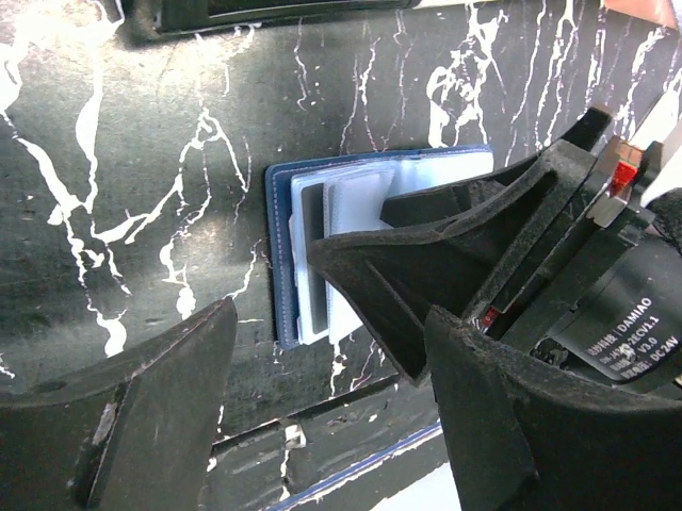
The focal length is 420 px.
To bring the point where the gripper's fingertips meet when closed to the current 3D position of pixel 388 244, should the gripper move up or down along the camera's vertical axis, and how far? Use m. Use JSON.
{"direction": "up", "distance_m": 0.024}

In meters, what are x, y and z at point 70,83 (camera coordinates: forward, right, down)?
(0.149, -0.095, -0.063)

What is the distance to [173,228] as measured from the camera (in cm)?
18.6

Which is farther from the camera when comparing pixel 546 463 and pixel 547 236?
pixel 547 236

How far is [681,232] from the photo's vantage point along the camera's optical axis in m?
0.142

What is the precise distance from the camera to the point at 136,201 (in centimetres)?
17.4

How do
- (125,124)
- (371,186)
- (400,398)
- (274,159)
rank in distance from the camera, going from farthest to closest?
(400,398) → (371,186) → (274,159) → (125,124)

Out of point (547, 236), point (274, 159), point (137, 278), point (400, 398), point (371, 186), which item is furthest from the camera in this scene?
point (400, 398)

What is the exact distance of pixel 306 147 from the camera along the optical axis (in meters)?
0.214

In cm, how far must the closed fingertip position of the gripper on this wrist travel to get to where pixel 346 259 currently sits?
3.9

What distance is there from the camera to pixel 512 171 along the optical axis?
0.201 metres

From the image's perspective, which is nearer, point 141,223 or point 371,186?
point 141,223

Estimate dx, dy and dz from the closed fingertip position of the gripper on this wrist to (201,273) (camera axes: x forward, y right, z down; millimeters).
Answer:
(51, -61, -12)

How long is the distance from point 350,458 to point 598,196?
273 mm

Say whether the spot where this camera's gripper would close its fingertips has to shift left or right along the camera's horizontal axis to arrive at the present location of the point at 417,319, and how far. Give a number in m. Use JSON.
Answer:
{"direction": "right", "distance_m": 0.036}

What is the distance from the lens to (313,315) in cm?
23.7

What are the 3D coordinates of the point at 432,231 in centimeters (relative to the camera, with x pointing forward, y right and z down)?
(14.7, 3.5, -0.9)

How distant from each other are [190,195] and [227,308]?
71mm

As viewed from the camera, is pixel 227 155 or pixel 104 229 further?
pixel 227 155

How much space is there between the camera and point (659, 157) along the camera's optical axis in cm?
13.6

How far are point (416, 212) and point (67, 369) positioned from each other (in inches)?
7.34

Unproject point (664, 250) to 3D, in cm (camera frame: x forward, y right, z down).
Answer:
(14.2, 11.4, -0.3)

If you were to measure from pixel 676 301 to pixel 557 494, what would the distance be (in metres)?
0.107

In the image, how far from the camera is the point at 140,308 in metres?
0.188

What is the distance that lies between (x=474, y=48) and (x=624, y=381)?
0.213m

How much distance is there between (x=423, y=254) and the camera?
0.518ft

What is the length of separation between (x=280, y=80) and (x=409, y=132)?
0.091 metres
